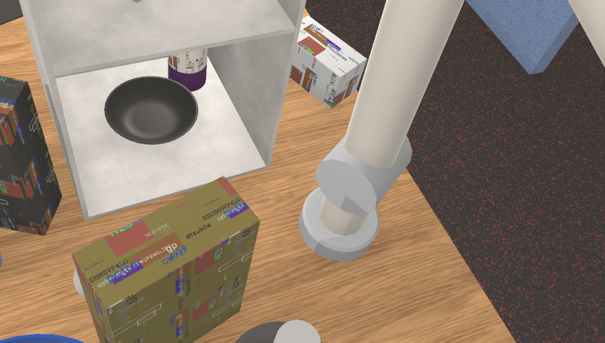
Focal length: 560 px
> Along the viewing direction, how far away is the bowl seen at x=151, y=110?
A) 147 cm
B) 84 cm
B
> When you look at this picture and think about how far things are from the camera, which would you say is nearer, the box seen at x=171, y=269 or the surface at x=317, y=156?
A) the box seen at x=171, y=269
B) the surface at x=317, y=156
A
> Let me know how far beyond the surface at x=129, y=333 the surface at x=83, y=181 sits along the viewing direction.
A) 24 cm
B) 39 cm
A
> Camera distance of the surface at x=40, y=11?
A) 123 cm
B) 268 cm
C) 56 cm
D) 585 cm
C
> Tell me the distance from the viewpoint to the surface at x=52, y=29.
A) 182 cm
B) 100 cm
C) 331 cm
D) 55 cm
D
